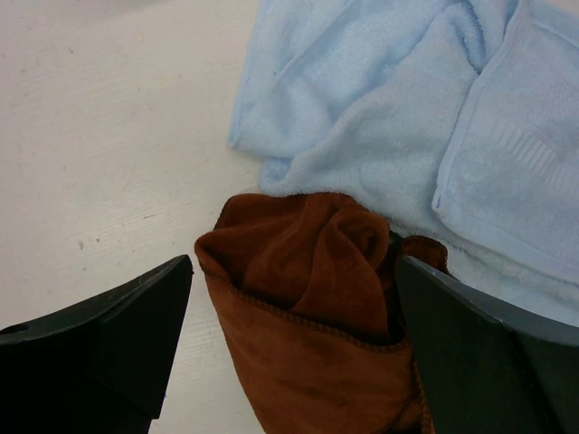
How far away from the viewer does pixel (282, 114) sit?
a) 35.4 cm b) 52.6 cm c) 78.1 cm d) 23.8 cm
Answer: d
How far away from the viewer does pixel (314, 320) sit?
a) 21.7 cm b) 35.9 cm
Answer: a
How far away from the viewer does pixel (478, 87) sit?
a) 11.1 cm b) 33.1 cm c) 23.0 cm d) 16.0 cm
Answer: c
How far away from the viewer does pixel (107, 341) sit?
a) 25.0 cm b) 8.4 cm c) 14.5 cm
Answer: b
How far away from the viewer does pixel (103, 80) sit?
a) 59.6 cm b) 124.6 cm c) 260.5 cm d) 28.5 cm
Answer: d
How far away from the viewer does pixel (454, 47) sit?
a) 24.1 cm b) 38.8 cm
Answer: a
